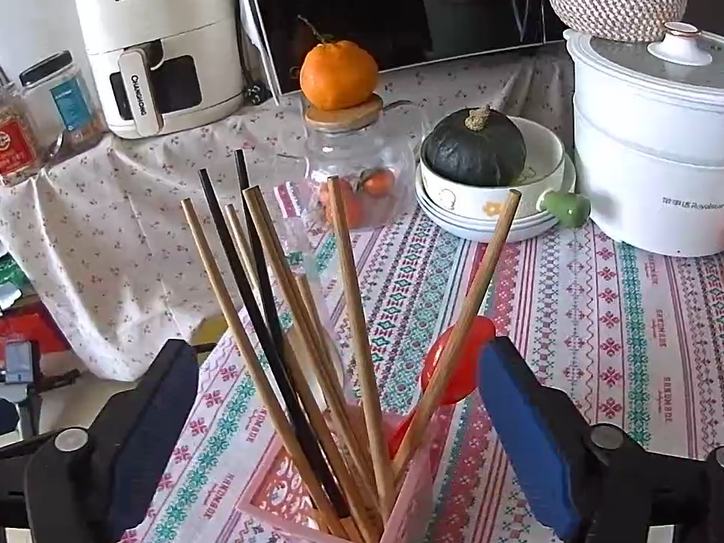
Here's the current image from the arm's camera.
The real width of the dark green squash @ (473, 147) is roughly 0.103 m.
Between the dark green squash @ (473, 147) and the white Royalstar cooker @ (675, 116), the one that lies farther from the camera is the dark green squash.
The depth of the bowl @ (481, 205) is 0.412 m.
